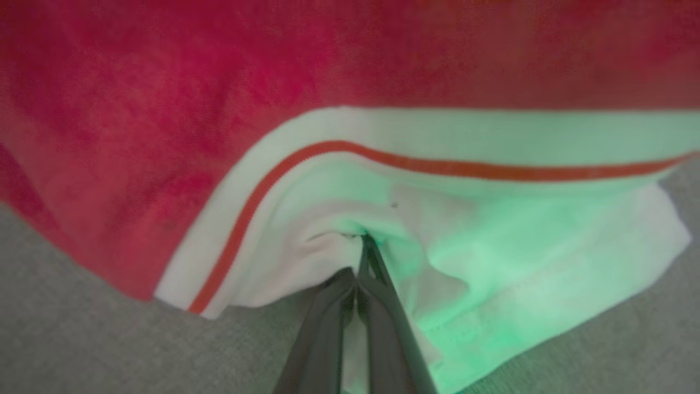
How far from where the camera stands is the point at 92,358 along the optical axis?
82 millimetres

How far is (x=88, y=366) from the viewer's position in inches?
3.22

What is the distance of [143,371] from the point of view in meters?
0.083
